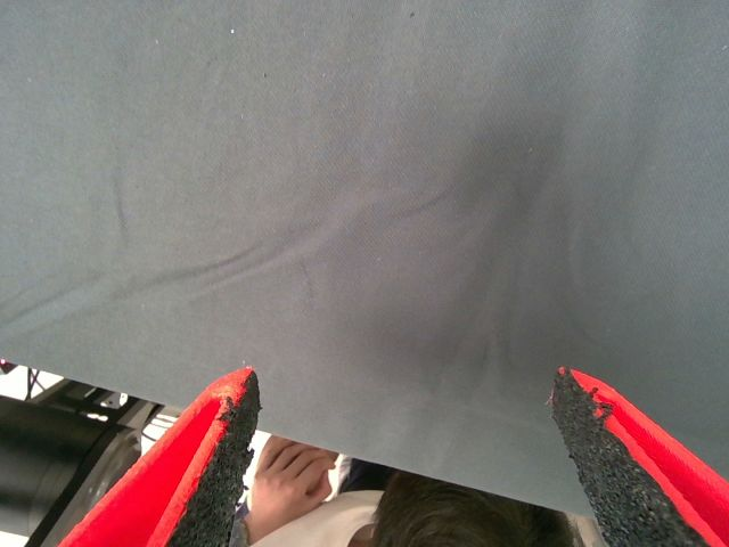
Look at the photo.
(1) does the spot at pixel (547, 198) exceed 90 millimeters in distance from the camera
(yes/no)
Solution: Yes.
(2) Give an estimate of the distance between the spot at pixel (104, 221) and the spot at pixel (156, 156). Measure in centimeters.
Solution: Best guess: 3.7 centimeters.
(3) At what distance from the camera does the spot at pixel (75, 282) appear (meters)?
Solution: It's about 0.185 meters away.
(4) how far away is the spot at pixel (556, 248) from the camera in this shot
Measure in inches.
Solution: Approximately 6.7 inches.
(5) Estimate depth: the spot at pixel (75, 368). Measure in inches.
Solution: Looks like 8.1 inches.
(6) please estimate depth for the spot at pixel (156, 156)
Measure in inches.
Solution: I'd estimate 6.3 inches.
